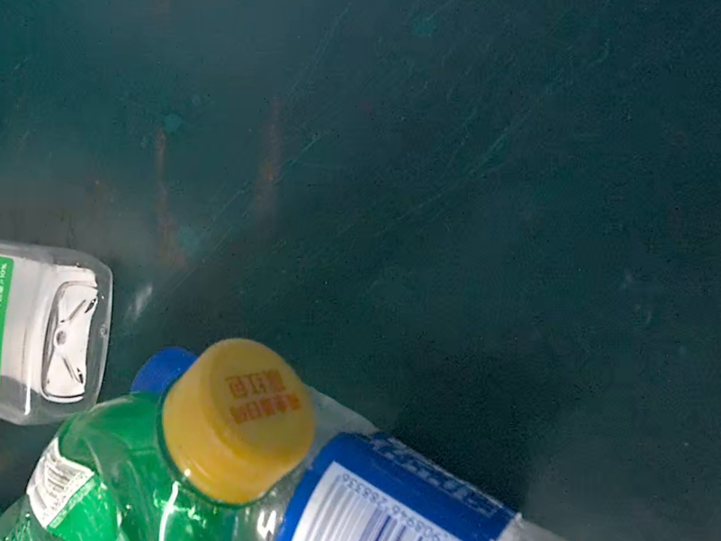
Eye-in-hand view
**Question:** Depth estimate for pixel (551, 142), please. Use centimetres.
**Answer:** About 19.5 cm

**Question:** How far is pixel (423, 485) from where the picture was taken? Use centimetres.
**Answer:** About 15.3 cm

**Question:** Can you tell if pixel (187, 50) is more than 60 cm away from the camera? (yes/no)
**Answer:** No

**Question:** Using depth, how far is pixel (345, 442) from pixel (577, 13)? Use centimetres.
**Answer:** About 12.8 cm

